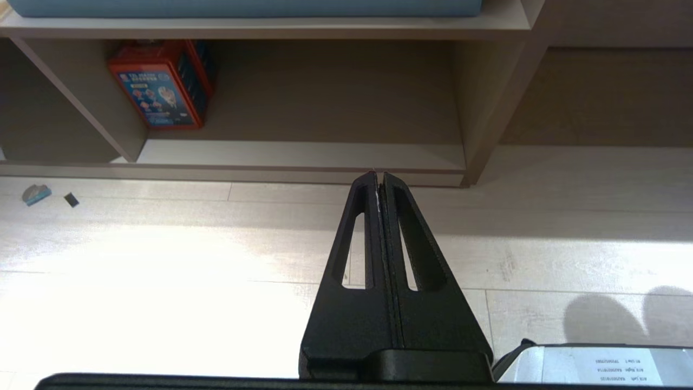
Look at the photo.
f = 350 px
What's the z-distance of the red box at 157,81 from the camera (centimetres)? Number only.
75.0

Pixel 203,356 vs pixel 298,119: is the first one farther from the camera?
No.

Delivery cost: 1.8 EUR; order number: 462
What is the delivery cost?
The delivery cost is 1.8 EUR.

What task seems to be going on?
Possibly picking up small items

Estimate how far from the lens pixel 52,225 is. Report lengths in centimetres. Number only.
83.5

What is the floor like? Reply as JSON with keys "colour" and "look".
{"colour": "pale", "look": "wood-like planks"}

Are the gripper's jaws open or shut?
Shut

